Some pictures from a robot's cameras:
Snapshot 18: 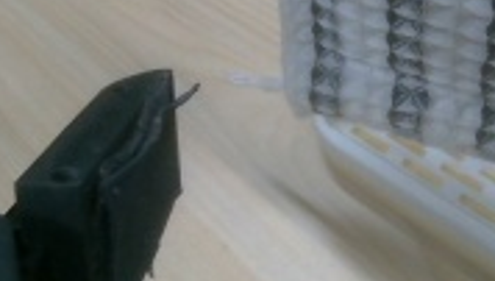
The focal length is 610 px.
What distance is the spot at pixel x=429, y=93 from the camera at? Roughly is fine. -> Approximately 8 in
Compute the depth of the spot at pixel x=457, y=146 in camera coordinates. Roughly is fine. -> Approximately 9 in
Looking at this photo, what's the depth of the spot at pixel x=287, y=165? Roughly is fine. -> Approximately 12 in
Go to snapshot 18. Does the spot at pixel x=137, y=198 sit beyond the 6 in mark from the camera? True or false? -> False
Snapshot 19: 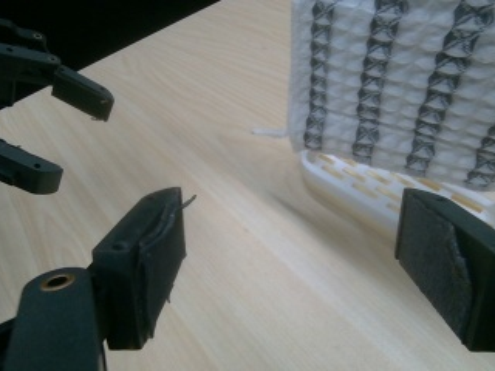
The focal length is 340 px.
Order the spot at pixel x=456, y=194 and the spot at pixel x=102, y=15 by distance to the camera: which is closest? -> The spot at pixel x=456, y=194
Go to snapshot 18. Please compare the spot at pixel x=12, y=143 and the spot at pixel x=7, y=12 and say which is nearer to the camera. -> The spot at pixel x=12, y=143
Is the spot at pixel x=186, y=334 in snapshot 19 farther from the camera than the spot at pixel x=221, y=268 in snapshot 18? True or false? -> False
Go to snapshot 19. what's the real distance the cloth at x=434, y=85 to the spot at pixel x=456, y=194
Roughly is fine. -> Approximately 5 in
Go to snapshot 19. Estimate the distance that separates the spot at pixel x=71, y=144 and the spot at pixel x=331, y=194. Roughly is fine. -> Approximately 12 in
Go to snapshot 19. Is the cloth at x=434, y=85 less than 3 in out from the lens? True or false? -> False
